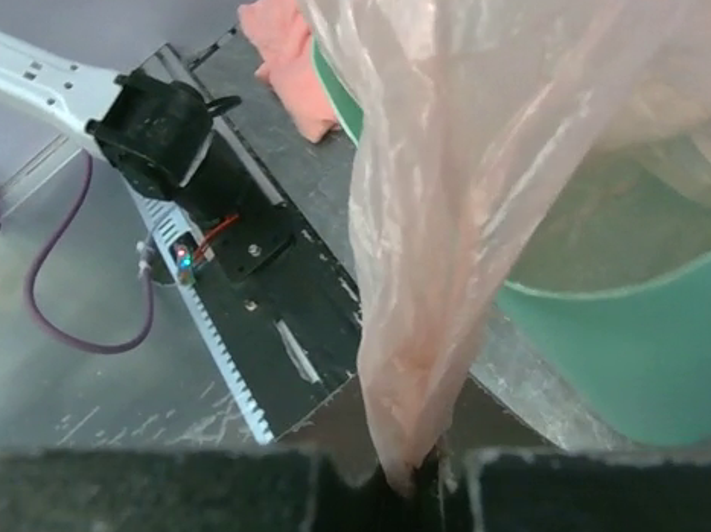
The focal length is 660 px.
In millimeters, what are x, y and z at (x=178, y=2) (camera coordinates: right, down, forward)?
(-215, -326, 828)

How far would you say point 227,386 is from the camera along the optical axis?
550mm

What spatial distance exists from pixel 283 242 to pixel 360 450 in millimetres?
515

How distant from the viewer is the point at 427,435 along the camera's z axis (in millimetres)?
82

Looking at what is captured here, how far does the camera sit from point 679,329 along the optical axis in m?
0.195

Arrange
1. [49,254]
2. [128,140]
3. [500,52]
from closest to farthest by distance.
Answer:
[500,52]
[128,140]
[49,254]

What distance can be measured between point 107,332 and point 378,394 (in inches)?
23.91

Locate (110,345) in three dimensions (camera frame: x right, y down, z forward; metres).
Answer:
(-0.226, 0.074, 0.639)

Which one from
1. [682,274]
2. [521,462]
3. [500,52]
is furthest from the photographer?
[682,274]

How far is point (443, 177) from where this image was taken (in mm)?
93

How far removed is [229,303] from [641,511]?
574 millimetres

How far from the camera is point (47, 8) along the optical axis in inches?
30.26

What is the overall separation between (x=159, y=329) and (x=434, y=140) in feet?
1.844

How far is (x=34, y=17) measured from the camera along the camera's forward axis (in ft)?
2.521

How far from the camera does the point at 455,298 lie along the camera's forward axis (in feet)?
0.306

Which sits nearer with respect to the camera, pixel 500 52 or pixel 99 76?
pixel 500 52

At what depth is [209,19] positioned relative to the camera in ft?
2.791

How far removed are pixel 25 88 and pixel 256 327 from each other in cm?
25.8

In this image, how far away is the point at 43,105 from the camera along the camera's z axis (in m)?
0.533

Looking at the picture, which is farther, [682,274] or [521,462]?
[682,274]

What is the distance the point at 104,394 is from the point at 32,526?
62.5 centimetres

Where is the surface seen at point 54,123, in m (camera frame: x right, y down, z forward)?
(-0.239, -0.114, 0.549)
